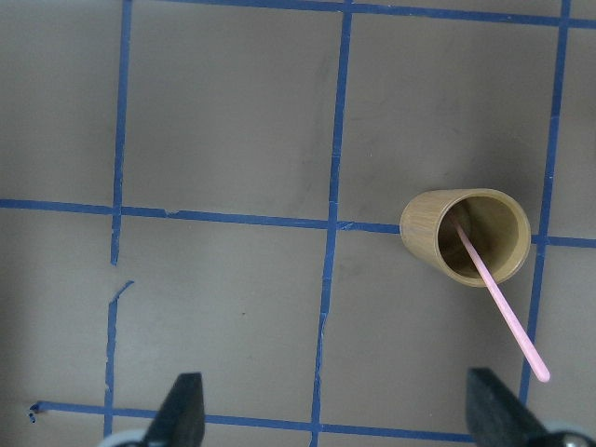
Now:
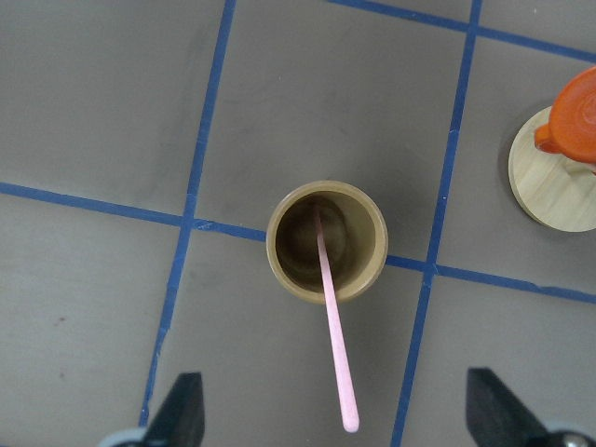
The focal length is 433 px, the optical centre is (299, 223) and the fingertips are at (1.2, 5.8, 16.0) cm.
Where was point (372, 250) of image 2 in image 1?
[513, 238]
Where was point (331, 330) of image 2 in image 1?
[501, 307]
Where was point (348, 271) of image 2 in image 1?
[488, 255]
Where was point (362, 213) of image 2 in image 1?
[502, 209]
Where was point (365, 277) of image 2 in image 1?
[514, 262]
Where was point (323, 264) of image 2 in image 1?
[472, 253]
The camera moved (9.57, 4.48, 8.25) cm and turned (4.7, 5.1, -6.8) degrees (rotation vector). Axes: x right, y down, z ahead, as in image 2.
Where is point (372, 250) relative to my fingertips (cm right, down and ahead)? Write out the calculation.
In image 1: (513, 238)
Lens distortion: small
Without the rotation = (513, 238) rotated by (-4.7, -5.1, 6.8) degrees = (463, 295)
Disparity in x = 463 - 372 = 91 px
Pixels from centre = 463 - 299 = 164 px
Depth = (focal length · move right - pixels from centre · move ahead) / disparity = (433 · 9.57 - 164 · 8.25) / 91 = (4143.81 - 1353) / 91 = 2790.81 / 91 = 30.7 cm
Right of the camera = (x - centre x) · depth / focal length = (372 - 299) · 30.7 / 433 = 5.2 cm
Down from the camera = (y - centre y) · depth / focal length = (250 - 223) · 30.7 / 433 = 1.9 cm
Offset = (right, down, depth) - fingertips = (5.2, 1.9, 30.7) - (1.2, 5.8, 16.0) = (4.0, -3.9, 14.7) cm
Between the fingers? no
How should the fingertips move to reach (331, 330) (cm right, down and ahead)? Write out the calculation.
In image 1: (501, 307)
Lens distortion: small
Without the rotation = (501, 307) rotated by (-4.7, -5.1, 6.8) degrees = (447, 362)
Disparity in x = 447 - 331 = 116 px
Pixels from centre = 447 - 299 = 148 px
Depth = (focal length · move right - pixels from centre · move ahead) / disparity = (433 · 9.57 - 148 · 8.25) / 116 = (4143.81 - 1221) / 116 = 2922.81 / 116 = 25.2 cm
Right of the camera = (x - centre x) · depth / focal length = (331 - 299) · 25.2 / 433 = 1.9 cm
Down from the camera = (y - centre y) · depth / focal length = (330 - 223) · 25.2 / 433 = 6.2 cm
Offset = (right, down, depth) - fingertips = (1.9, 6.2, 25.2) - (1.2, 5.8, 16.0) = (0.7, 0.4, 9.2) cm
Between the fingers? no
